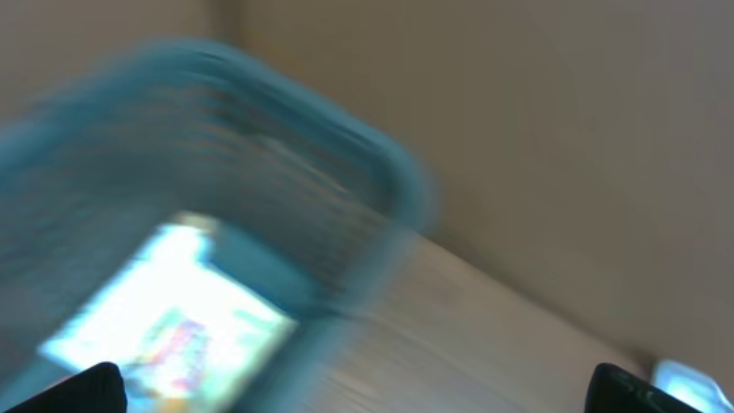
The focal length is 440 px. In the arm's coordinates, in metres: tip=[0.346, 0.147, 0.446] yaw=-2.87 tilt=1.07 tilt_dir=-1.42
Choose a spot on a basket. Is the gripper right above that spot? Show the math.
Basket: pixel (251, 136)
Where the gripper would land: below the image
Gap right in the image ≈ -0.048 m
Gap up in the image ≈ 0.310 m
Image right, in the arm's axes = (cos(yaw), sin(yaw)) = (cos(-2.87), sin(-2.87)) = (-0.963, -0.268)
Image up, in the arm's axes = (-sin(yaw), cos(yaw)) = (0.268, -0.963)
Move = gap right × image right + gap up × image up = -0.048 × (-0.963, -0.268) + 0.310 × (0.268, -0.963) = (0.129, -0.286) m
Goal = tip + move = (0.346, 0.147) + (0.129, -0.286) = (0.475, -0.139) m
Length of the move = √(0.129² + (-0.286)²) = 0.314 m
Lined up (within 0.02 m)? 0.314 ≥ 0.02, so no
